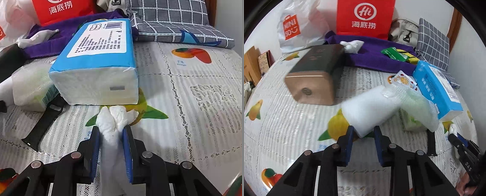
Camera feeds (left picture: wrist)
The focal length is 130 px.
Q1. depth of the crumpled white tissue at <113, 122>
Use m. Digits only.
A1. 0.117

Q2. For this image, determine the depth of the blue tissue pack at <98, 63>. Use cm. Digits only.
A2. 11.4

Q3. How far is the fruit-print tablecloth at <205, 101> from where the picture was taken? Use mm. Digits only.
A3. 141

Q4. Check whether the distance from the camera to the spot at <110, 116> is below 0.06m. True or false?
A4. false

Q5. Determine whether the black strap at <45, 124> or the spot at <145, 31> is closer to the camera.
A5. black strap at <45, 124>

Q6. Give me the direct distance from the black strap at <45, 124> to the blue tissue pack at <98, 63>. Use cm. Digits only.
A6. 9.8

